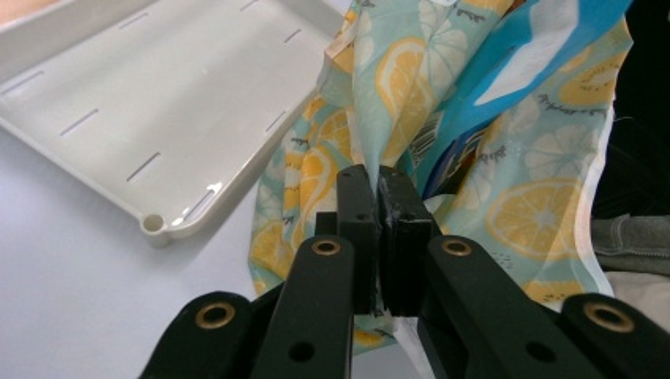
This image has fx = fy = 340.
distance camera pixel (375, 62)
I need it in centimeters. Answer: about 11.7 cm
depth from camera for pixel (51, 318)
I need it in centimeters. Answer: about 22.4 cm
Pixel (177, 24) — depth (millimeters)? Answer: about 356 mm
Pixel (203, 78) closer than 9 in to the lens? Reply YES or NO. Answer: NO
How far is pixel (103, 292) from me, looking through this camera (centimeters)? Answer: about 24.0 cm
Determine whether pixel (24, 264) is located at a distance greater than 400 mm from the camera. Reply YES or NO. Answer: NO
